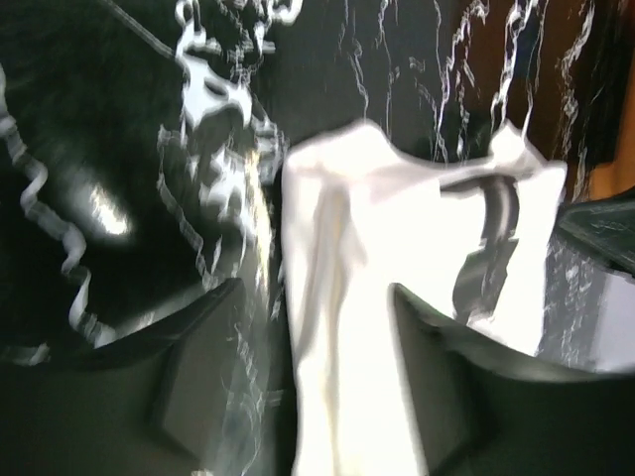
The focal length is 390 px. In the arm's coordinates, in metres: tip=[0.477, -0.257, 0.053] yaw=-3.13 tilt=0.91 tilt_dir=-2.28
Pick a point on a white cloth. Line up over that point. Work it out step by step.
White cloth: at (369, 223)
Spot straight below the gripper: (266, 270)
Gap right in the picture ≈ 0.030 m
Gap up in the picture ≈ 0.023 m
Picture right, in the arm's axes = (cos(yaw), sin(yaw)) = (cos(-3.13), sin(-3.13)) = (-1.000, -0.012)
Picture up, in the arm's axes = (-sin(yaw), cos(yaw)) = (0.012, -1.000)
Move = gap right × picture right + gap up × picture up = 0.030 × (-1.000, -0.012) + 0.023 × (0.012, -1.000) = (-0.030, -0.023) m
New position = tip + move = (0.477, -0.257) + (-0.030, -0.023) = (0.447, -0.280) m
Distance to move = √((-0.030)² + (-0.023)²) = 0.038 m
Lined up before moving (within 0.02 m)? 0.038 ≥ 0.02, so no
